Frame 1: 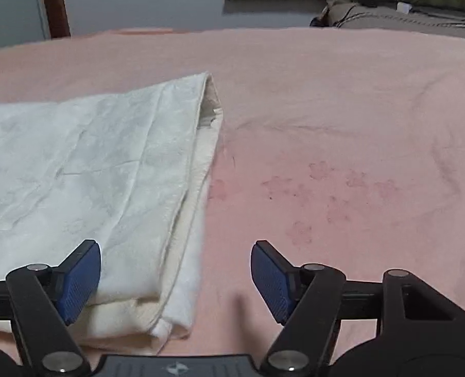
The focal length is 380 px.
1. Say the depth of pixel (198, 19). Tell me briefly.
Pixel (198, 19) sits about 1.444 m away.
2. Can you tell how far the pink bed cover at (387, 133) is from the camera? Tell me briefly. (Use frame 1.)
About 0.314 m from the camera.
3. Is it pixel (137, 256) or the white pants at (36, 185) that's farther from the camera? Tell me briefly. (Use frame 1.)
Looks like the white pants at (36, 185).
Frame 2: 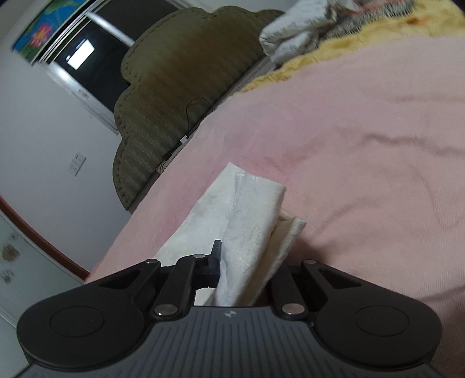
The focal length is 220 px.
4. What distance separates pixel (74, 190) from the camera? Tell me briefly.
The depth is 1.360 m.
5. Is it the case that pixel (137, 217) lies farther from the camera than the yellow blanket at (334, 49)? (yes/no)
Yes.
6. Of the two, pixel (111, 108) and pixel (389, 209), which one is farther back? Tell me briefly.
That's pixel (111, 108).
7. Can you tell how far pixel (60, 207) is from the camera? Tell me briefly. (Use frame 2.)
Roughly 1.350 m from the viewpoint.
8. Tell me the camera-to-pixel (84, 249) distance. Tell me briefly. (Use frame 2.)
About 1.496 m from the camera.
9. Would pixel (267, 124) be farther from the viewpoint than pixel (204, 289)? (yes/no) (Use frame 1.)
Yes.
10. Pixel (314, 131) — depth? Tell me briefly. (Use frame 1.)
0.324 m, roughly.
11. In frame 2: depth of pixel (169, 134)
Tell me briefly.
Approximately 1.436 m.
